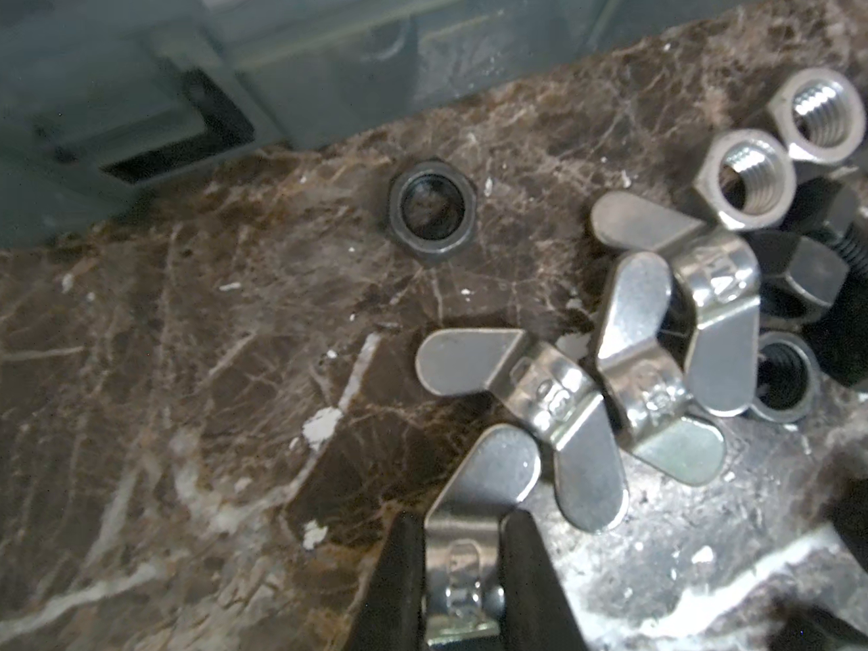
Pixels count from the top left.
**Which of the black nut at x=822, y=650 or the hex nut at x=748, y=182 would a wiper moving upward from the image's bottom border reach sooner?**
The black nut.

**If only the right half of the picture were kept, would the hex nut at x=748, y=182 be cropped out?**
No.

